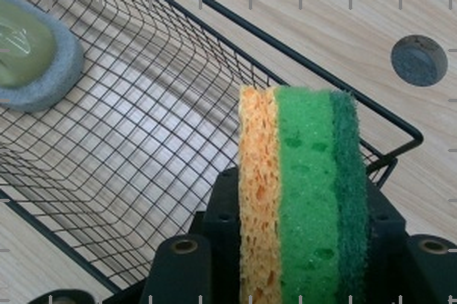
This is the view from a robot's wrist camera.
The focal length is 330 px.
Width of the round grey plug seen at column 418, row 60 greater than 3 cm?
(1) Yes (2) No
(1) Yes

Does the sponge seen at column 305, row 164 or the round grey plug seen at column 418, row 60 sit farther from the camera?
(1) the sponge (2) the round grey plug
(2) the round grey plug

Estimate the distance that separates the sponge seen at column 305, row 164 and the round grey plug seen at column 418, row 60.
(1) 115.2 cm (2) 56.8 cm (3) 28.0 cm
(3) 28.0 cm

